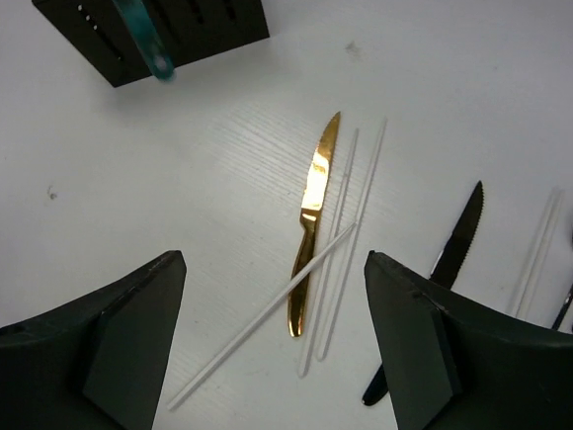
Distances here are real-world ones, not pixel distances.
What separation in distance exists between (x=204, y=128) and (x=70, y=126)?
0.16m

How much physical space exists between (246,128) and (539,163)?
27.4cm

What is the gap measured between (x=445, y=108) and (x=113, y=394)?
0.38m

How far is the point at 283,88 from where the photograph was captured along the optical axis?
1.323 ft

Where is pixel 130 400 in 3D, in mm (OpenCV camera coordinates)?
(-39, 47, 96)

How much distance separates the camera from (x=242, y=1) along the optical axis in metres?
0.36

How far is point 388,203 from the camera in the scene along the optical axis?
0.36m

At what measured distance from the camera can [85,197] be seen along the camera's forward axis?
39.9 cm

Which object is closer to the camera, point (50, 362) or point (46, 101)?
point (50, 362)

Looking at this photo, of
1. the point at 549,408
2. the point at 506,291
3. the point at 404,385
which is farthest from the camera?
the point at 506,291

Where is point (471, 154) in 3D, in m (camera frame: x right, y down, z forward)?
(0.170, -0.055, 0.361)

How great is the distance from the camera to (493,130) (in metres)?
0.36

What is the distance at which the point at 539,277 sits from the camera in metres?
0.33

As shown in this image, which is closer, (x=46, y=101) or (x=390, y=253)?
(x=390, y=253)

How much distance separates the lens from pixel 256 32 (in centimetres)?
40.9

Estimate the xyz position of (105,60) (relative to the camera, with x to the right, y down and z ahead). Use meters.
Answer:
(-0.187, -0.159, 0.388)

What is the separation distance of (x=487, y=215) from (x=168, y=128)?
322 mm

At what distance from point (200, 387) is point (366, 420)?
141 millimetres

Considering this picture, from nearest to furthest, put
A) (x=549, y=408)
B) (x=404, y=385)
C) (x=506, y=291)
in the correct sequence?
(x=549, y=408), (x=404, y=385), (x=506, y=291)

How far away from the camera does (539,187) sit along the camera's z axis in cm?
34.6

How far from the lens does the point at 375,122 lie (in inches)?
14.99

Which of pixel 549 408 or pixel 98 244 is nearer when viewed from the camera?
pixel 549 408

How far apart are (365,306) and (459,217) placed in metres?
0.11
